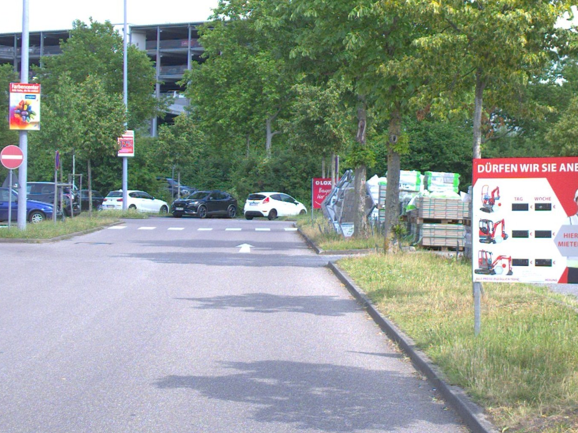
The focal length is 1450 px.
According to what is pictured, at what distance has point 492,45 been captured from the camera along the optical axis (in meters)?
15.3

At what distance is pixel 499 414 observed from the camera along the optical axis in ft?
29.8

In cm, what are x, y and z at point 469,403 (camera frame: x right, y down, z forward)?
(121, 124, 972)

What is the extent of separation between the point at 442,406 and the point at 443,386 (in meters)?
0.87

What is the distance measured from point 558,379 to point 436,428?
1.28 metres

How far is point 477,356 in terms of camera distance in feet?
36.5

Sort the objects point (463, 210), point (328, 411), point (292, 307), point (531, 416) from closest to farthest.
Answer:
point (531, 416)
point (328, 411)
point (292, 307)
point (463, 210)

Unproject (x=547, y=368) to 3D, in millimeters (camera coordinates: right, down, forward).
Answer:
(1880, 1099, 10582)

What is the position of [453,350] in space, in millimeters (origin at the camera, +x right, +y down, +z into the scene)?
(1355, 1099, 12023)

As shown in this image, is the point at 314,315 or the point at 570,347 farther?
the point at 314,315

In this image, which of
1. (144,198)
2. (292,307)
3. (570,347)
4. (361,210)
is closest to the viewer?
(570,347)

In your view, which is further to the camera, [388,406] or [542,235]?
[542,235]

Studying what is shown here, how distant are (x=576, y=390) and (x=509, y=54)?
20.6 feet

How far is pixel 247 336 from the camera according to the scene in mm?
14778

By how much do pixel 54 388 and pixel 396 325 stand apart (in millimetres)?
5237

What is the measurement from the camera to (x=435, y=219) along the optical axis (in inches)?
1237

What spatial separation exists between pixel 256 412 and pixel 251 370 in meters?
2.13

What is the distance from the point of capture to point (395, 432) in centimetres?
906

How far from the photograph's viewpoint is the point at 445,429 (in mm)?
9138

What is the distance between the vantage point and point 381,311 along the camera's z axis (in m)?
17.2

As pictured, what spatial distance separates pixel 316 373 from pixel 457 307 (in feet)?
14.8

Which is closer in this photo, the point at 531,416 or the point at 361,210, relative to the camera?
the point at 531,416

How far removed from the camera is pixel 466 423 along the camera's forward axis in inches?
369
